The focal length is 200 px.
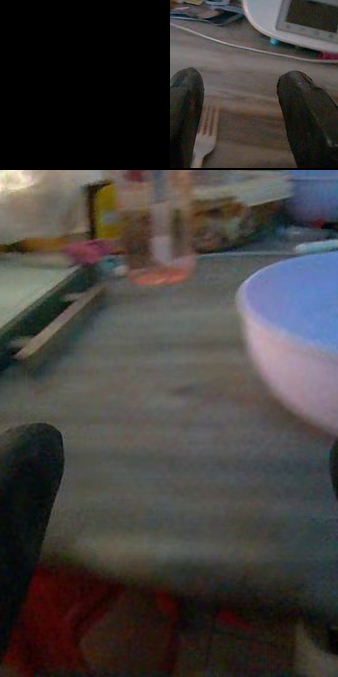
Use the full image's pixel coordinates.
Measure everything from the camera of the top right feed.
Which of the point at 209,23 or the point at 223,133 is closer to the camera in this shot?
the point at 223,133

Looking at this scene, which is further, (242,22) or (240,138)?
(242,22)

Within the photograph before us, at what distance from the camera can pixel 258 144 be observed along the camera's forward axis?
0.186m

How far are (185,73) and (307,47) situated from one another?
30.3 centimetres

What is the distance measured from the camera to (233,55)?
312 mm

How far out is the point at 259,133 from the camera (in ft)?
0.644

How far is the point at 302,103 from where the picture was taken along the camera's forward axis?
77 mm

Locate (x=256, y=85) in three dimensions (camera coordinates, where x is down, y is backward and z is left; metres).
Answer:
(0.002, -0.259, -0.002)

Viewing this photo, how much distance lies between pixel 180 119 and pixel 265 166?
0.125 meters

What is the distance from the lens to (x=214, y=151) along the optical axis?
0.559 ft

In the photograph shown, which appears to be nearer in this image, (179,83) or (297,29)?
(179,83)

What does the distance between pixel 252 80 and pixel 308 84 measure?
18.1 centimetres

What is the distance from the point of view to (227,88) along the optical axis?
242mm

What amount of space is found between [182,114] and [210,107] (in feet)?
0.483

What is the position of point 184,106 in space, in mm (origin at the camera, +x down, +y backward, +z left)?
(8, -67, 23)

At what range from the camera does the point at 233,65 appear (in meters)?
0.286

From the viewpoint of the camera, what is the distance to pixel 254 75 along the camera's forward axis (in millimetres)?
278
